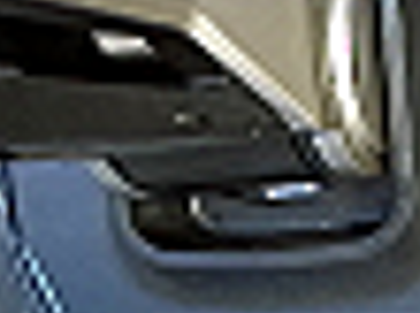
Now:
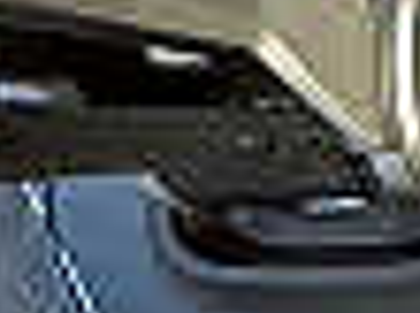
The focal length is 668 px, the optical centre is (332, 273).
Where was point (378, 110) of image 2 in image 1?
[315, 89]
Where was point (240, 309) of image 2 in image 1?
[199, 295]
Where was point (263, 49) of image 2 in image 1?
[193, 27]
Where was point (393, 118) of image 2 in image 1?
[331, 97]
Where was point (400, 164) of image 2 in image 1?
[339, 140]
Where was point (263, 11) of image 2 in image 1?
out of view
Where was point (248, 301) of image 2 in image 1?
[206, 287]
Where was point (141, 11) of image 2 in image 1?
out of view
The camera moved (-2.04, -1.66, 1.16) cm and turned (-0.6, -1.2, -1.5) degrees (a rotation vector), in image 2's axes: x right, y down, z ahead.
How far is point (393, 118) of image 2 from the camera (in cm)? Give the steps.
Same point in image 1: (331, 97)
Lens distortion: small
With the camera's turn undone = (331, 97) rotated by (0.6, 1.2, 1.5) degrees = (350, 90)
Disparity in x = 350 - 393 = -43 px
Pixels from centre = 350 - 332 = 18 px
Depth = (focal length * move right - pixels from centre * move ahead) / disparity = (668 * (-2.04) - 18 * 1.16) / (-43) = (-1362.72 - 20.88) / (-43) = -1383.6 / (-43) = 32.2 cm
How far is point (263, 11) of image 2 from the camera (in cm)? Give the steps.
Same point in image 1: out of view, so can't triangulate
Estimated depth ≈ 25.7 cm
